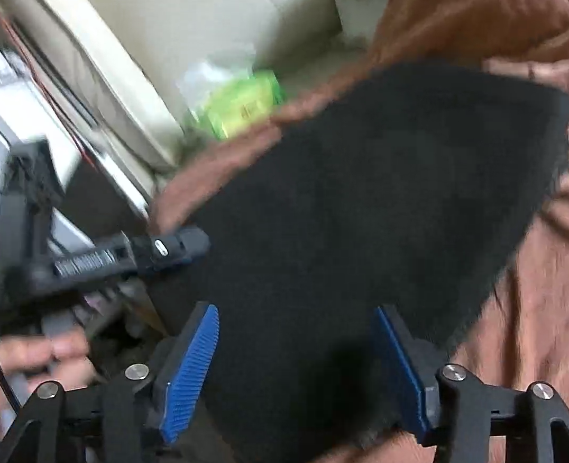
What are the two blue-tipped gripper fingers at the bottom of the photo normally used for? They are used for grasping and holding objects.
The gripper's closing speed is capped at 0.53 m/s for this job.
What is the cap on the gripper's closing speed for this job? The gripper's closing speed is capped at 0.53 m/s.
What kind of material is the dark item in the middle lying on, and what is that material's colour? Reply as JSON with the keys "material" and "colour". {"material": "fabric", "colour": "reddish brown"}
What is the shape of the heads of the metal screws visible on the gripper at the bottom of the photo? Round
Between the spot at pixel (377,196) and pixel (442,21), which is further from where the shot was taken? pixel (442,21)
